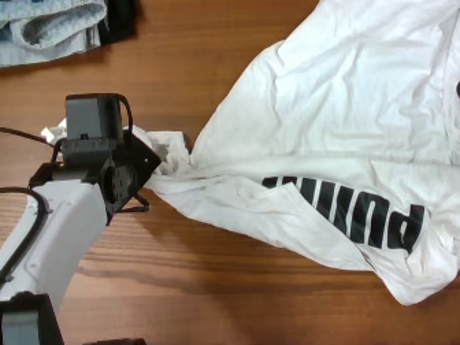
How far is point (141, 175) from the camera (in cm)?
80.7
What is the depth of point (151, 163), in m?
0.81
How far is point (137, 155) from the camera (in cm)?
80.5
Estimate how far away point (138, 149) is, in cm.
80.5
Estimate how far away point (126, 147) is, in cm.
80.4
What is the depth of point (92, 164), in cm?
63.2
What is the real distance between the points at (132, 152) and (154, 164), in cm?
3.2
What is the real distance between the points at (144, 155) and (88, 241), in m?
0.23
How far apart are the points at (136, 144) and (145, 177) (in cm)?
4.4
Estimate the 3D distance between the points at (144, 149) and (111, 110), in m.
0.11
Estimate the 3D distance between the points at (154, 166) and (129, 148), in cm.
3.9
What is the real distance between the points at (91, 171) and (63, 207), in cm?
6.4
